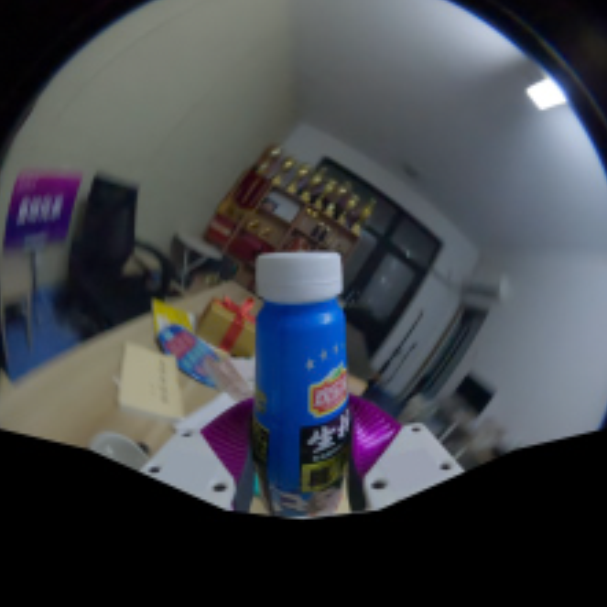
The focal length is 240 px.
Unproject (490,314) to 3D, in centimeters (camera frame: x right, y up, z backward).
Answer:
(255.2, -15.9, -252.6)

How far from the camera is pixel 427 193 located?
299.2cm

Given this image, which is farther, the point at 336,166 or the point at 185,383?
the point at 336,166

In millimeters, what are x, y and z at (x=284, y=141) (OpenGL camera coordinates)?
(-293, 2454, -3026)

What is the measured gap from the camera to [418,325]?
140.85 inches

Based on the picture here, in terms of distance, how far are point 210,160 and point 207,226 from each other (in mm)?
1129

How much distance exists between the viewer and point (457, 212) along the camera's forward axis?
9.442 ft

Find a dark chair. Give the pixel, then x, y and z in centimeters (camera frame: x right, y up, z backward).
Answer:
(105,243), at (-111.3, 33.5, -96.0)

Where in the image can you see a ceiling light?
[553,92]

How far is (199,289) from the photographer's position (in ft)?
7.877

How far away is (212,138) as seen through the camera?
170.7 cm

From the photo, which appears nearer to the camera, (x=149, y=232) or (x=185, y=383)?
(x=185, y=383)

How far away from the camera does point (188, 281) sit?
92.23 inches

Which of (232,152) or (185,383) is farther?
(232,152)

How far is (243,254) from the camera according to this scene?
118.90 inches

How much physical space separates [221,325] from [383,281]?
10.444 feet

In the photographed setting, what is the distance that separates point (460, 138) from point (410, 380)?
3716mm

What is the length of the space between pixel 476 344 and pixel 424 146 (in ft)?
8.466

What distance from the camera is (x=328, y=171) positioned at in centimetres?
314.0
